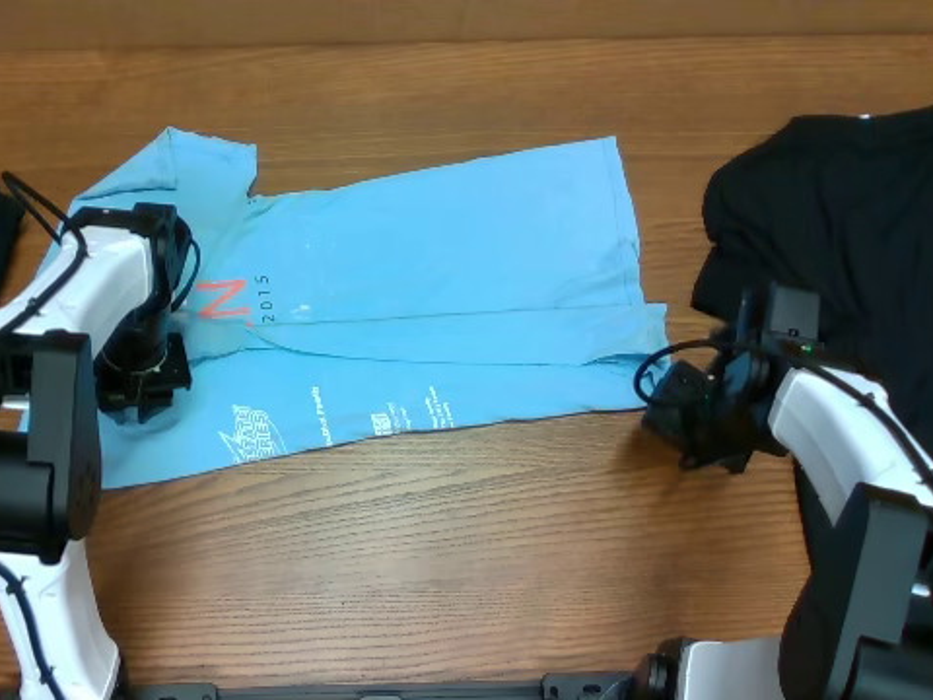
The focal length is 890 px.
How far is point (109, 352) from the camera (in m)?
0.798
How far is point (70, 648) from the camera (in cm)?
61.2
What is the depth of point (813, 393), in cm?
59.1
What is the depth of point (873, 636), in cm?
44.0
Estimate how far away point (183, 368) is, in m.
0.849
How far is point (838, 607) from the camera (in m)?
0.452
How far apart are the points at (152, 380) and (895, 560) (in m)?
0.601
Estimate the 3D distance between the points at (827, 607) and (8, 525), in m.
0.450
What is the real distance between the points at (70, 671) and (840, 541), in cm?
49.6
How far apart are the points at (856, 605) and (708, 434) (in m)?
0.345
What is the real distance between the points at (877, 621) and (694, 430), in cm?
36.1
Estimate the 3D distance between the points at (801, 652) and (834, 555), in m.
0.057
